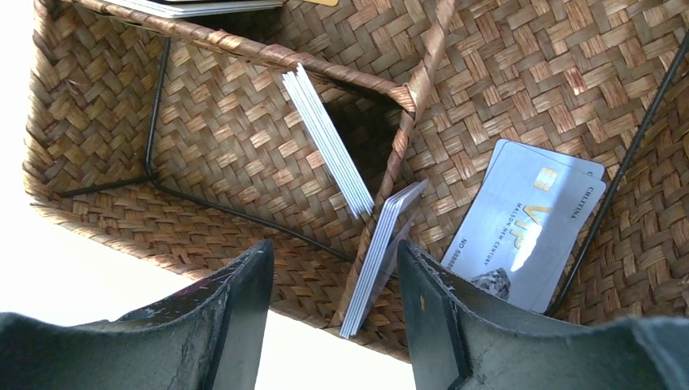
The wicker basket at pixel column 537, row 72, relative to the gripper: left side or right side? -> right
How far forward must the end effector still travel before its fingertips come level with the pale grey credit card at pixel column 537, row 198? (Unit: cm) -> 3.5
Left or right: which way must the jaws travel to line up with the pale grey credit card at pixel column 537, row 198? -> right
